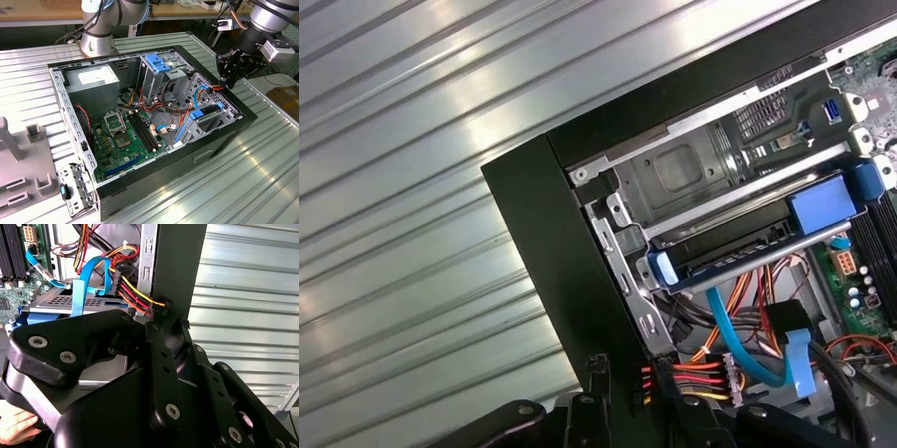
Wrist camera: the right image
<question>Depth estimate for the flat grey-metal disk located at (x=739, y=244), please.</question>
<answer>About 18.6 centimetres.</answer>
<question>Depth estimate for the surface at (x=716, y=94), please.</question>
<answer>About 16.2 centimetres.</answer>
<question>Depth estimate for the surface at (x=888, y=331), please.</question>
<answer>About 31.3 centimetres.</answer>
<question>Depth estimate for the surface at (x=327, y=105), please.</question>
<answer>About 35.3 centimetres.</answer>
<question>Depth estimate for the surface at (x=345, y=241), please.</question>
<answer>About 36.2 centimetres.</answer>
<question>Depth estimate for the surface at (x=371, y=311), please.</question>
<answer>About 36.6 centimetres.</answer>
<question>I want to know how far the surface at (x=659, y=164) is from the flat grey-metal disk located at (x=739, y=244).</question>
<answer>About 16.2 centimetres.</answer>
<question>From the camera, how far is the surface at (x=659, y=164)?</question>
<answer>About 33.3 centimetres.</answer>
